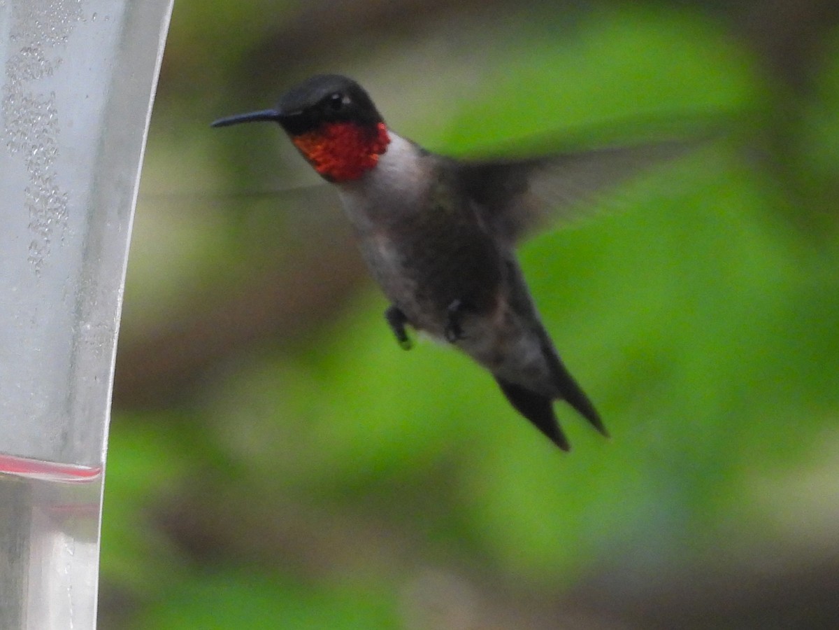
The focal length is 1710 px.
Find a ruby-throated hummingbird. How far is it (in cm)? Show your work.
Pixel: (450, 232)
Opposite edges: (303, 85), (605, 434)
Span in pixels = sqrt((605 - 303)^2 + (434 - 85)^2) = 462 px
True span ≈ 7.4 cm
Distance = focal length * true span / span in pixels = 1710 * 7.4 / 462 = 27.4 cm
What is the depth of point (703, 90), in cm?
34.0
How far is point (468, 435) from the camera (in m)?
0.341
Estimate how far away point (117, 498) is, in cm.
33.2
